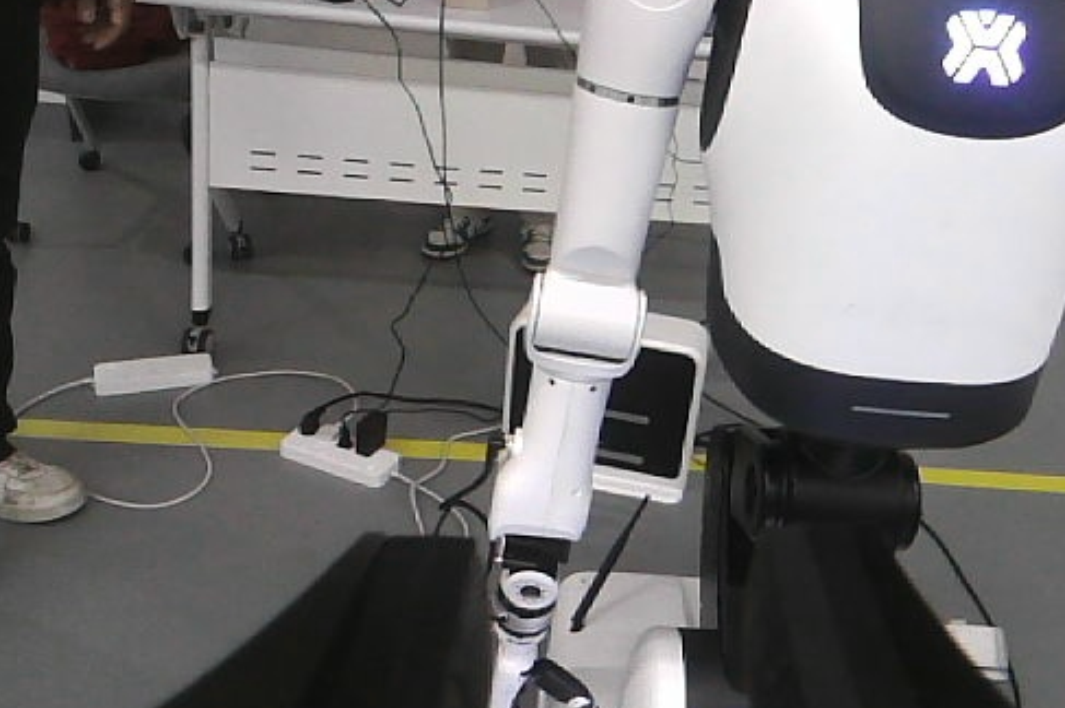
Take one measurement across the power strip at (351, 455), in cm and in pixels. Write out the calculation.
True size ≈ 21.5 cm
Opposite edges: (288, 434), (394, 470)
Apparent size = √((394 − 288)² + (470 − 434)²) = 112 px
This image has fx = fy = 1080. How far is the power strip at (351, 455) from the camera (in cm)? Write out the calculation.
Depth = focal length × true size ÷ apparent size = 1080 × 21.5 ÷ 112 = 207.3 cm
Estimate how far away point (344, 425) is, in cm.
204.7
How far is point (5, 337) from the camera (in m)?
1.748
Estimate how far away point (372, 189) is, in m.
2.322
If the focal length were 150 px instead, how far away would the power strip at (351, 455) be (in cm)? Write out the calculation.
Depth = focal length × true size ÷ apparent size = 150 × 21.5 ÷ 112 = 28.8 cm
